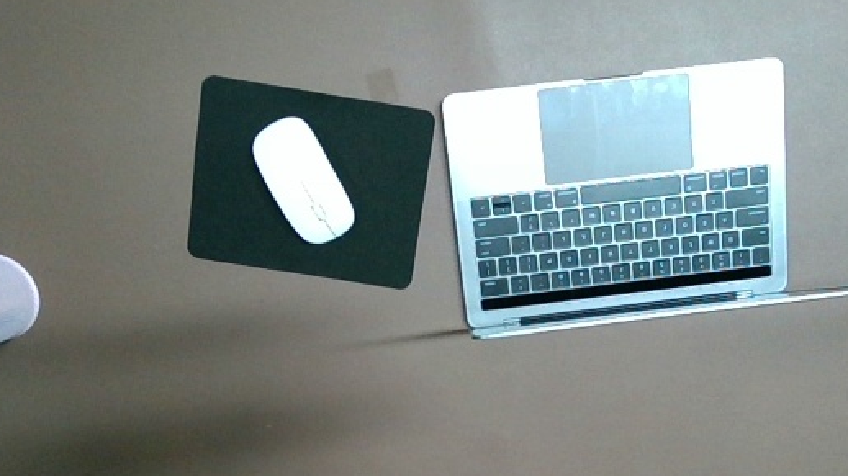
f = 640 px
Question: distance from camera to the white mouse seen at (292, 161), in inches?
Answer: approximately 21.4 inches

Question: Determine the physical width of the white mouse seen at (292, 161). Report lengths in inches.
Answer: approximately 2.2 inches

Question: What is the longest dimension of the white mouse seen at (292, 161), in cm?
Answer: approximately 11.2 centimeters

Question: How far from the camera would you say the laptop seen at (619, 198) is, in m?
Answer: approximately 0.572 meters

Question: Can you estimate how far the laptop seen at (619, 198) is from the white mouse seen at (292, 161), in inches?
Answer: approximately 11.5 inches

